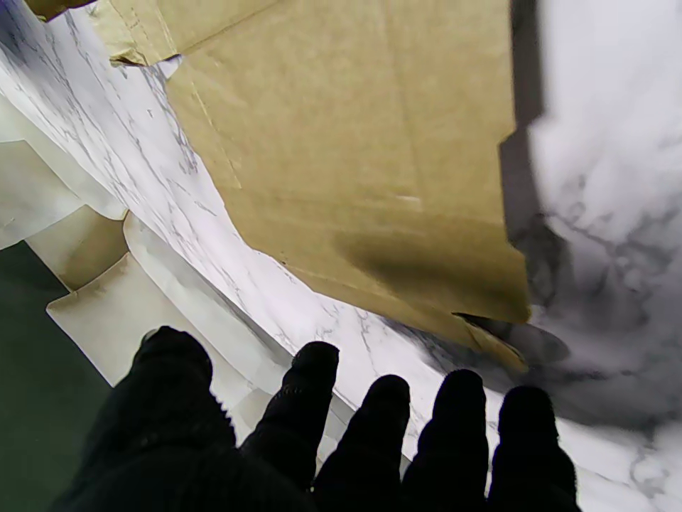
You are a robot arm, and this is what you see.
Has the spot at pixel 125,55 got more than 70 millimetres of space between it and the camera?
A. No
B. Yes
B
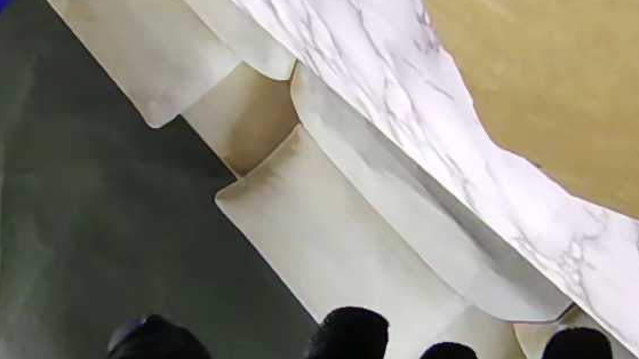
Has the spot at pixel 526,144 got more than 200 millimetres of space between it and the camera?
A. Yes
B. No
A
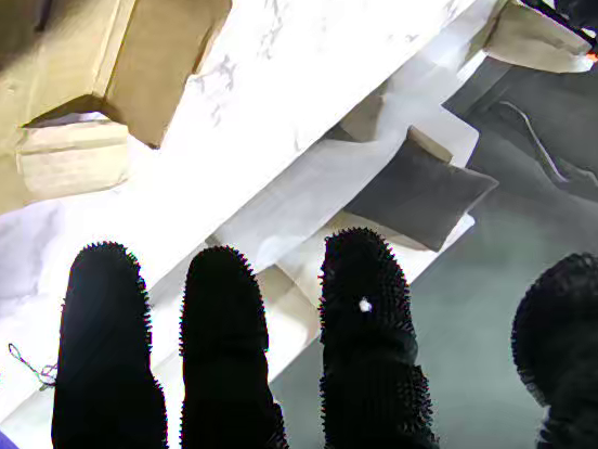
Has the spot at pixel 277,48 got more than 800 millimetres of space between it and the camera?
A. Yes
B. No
B
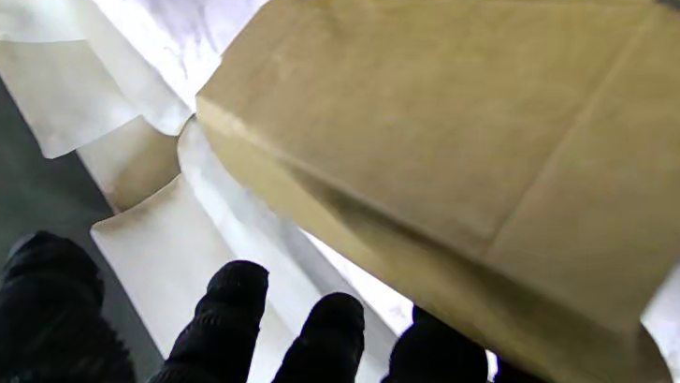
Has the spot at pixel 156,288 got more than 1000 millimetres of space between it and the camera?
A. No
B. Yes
A
